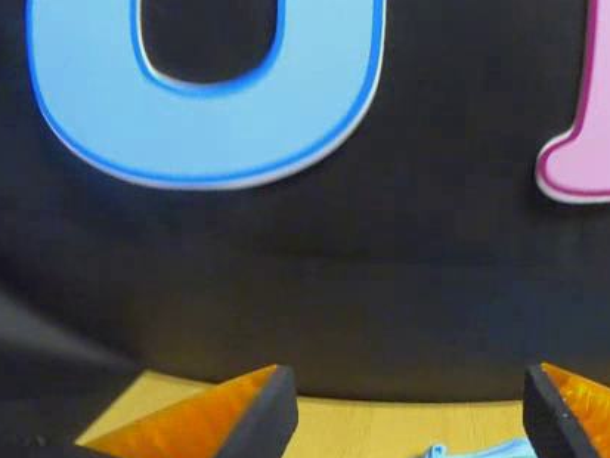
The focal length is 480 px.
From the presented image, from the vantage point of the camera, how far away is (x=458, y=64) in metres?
0.28

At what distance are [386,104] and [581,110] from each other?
0.447ft

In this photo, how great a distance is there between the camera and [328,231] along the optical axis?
0.36 meters

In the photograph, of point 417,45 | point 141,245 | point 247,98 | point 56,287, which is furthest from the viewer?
point 56,287

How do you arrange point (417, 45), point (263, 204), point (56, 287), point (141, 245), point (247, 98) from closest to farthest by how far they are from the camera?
1. point (417, 45)
2. point (247, 98)
3. point (263, 204)
4. point (141, 245)
5. point (56, 287)

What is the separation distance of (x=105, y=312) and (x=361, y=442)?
12.26 inches

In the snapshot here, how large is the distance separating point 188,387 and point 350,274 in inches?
13.27

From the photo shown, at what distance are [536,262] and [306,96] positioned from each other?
0.23 m

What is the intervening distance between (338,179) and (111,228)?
213 mm

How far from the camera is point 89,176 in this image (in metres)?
0.37

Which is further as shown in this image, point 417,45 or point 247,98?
point 247,98

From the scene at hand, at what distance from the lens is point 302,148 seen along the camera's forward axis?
0.32 meters

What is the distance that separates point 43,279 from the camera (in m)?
0.47

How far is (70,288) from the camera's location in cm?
47.0

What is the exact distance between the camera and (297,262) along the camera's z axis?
382 millimetres

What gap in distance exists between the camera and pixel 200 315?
450 millimetres

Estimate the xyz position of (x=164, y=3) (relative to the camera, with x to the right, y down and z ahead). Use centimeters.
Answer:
(-11.1, -17.4, 29.9)

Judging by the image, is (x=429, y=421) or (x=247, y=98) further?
(x=429, y=421)

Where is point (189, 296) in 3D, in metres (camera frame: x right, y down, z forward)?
(-0.109, 0.072, 0.434)

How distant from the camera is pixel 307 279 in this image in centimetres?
39.2

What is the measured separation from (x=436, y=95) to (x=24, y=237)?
16.67 inches

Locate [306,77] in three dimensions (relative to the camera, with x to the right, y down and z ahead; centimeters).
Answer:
(-0.2, -11.1, 30.1)

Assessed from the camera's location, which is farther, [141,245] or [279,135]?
[141,245]
